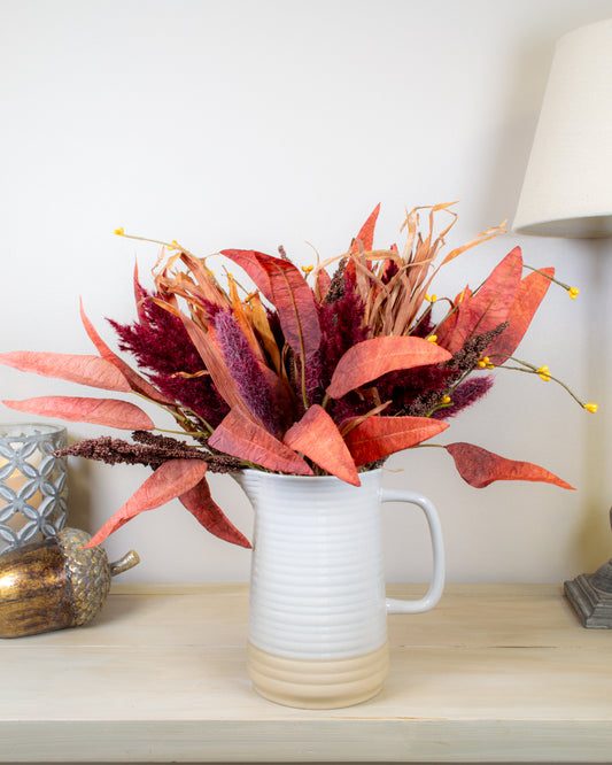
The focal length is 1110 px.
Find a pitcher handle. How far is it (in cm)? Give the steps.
Position in the image: (435, 548)
Edges: (416, 492), (424, 610)
Apparent size = √((424 − 416)² + (610 − 492)²) = 118 px
Real size ≈ 11.5 cm
Distance from the camera = focal length × real size ÷ apparent size = 1110 × 11.5 ÷ 118 = 108.2 cm
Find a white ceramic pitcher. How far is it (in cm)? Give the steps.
Position in the image: (324, 587)
Edges: (317, 706), (331, 477)
Apparent size = √((331 − 317)² + (706 − 477)²) = 229 px
Real size ≈ 20.9 cm
Distance from the camera = focal length × real size ÷ apparent size = 1110 × 20.9 ÷ 229 = 101.3 cm
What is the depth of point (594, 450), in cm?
135.8
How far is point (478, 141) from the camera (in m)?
1.330
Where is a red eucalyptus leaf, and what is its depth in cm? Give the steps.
Position in the image: (496, 468)
Edges: (447, 450), (573, 487)
Apparent size = √((573 − 447)² + (487 − 450)²) = 131 px
Real size ≈ 12.3 cm
Distance from the camera = focal length × real size ÷ apparent size = 1110 × 12.3 ÷ 131 = 104.2 cm
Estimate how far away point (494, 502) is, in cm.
136.7
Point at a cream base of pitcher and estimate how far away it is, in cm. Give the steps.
Position in the image: (317, 678)
Edges: (250, 678), (384, 679)
Apparent size = √((384 − 250)² + (679 − 678)²) = 134 px
Real size ≈ 12.1 cm
Distance from the camera = focal length × real size ÷ apparent size = 1110 × 12.1 ÷ 134 = 100.2 cm
